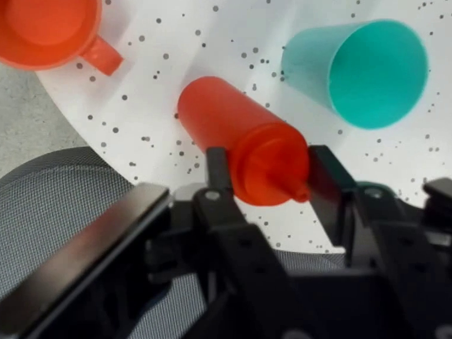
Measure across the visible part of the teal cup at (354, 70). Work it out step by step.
Actual size ≈ 4.6 cm
Opposite edges: (349, 23), (362, 129)
Apparent size = sqrt((362 - 349)^2 + (129 - 23)^2) = 107 px
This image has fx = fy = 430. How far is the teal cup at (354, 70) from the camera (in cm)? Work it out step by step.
Distance from the camera = focal length * actual size / apparent size = 430 * 4.6 / 107 = 18.5 cm
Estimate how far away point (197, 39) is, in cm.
23.6
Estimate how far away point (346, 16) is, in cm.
24.5
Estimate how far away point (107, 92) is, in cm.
23.6
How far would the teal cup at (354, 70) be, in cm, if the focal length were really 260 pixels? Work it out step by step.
Distance from the camera = focal length * actual size / apparent size = 260 * 4.6 / 107 = 11.2 cm
